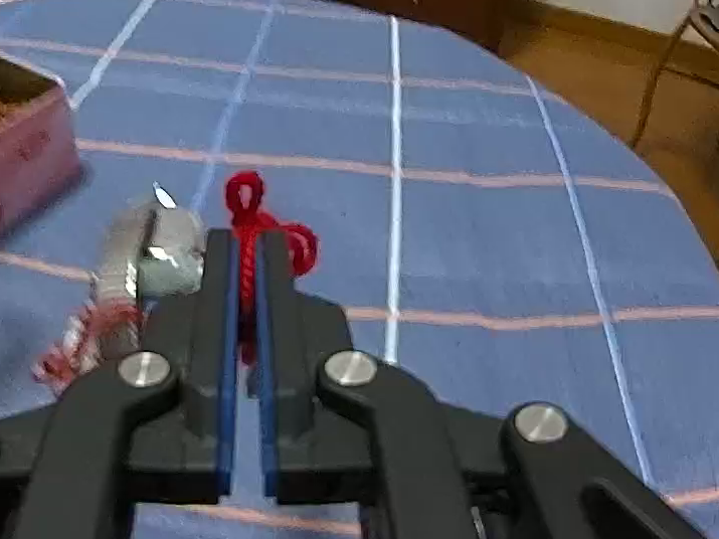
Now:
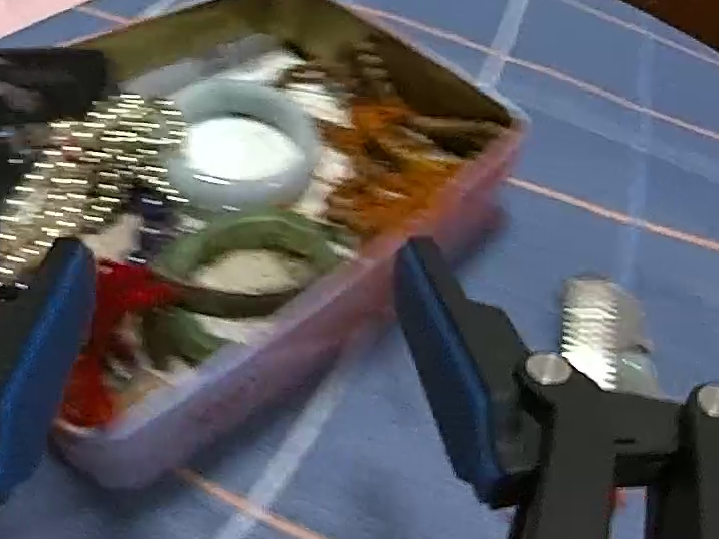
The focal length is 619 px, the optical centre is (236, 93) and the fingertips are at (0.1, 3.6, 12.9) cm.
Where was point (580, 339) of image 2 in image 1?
[115, 250]
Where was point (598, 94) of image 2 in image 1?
[205, 66]
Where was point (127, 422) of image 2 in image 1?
out of view
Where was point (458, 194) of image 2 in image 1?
out of view
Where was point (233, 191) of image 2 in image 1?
out of view
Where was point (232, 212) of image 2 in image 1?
out of view
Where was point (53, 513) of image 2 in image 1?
out of view
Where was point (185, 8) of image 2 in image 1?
out of view
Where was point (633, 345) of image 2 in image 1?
[190, 249]
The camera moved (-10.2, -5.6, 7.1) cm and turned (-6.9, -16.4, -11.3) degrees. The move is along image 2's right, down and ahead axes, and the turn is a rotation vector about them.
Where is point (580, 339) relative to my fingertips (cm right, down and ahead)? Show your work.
Same point in image 1: (115, 250)
Lens distortion: too large to triangulate
Depth by eye ~ 17.3 cm
Right of the camera ~ 11.6 cm
Down from the camera ~ 8.3 cm
Offset = (right, down, depth) - fingertips = (11.6, 8.3, 17.3) - (0.1, 3.6, 12.9) = (11.5, 4.7, 4.4) cm
Would the fingertips close on that exact spot? no
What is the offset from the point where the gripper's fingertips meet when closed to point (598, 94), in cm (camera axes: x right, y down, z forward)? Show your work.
Same point in image 1: (205, 66)
Lens distortion: too large to triangulate
Depth by eye ~ 29.6 cm
Right of the camera ~ 19.8 cm
Down from the camera ~ 0.0 cm
Offset = (right, down, depth) - fingertips = (19.8, 0.0, 29.6) - (0.1, 3.6, 12.9) = (19.7, -3.6, 16.7) cm
Would the fingertips close on that exact spot? no
